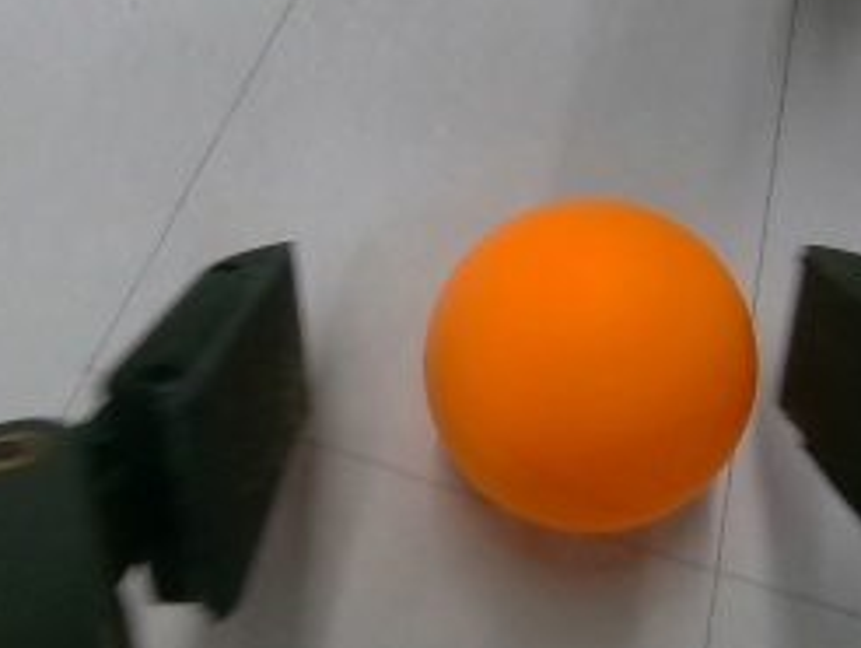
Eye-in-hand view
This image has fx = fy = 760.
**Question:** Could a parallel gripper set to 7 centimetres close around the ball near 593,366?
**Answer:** Yes

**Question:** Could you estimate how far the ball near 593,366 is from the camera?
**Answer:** 7.8 centimetres

